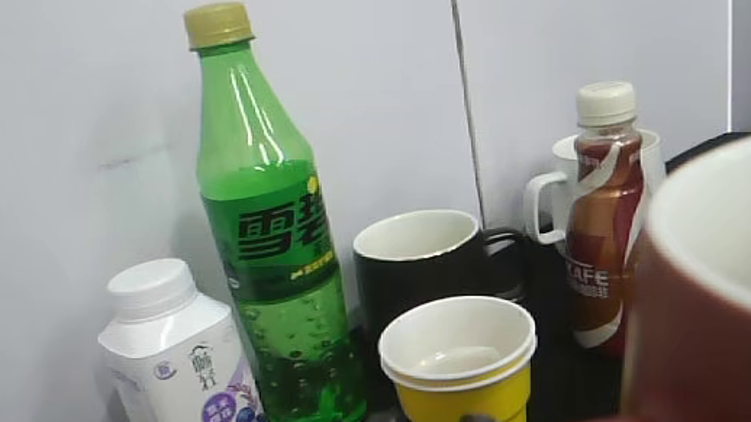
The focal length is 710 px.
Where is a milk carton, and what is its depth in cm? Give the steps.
Location: (183, 380)
Opposite edges: (123, 405), (247, 359)
Span in pixels = sqrt((247 - 123)^2 + (405 - 359)^2) = 132 px
True span ≈ 6.7 cm
Distance = focal length * true span / span in pixels = 710 * 6.7 / 132 = 36.0 cm
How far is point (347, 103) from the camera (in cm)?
49.1
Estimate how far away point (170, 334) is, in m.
0.348
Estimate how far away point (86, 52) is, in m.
0.379
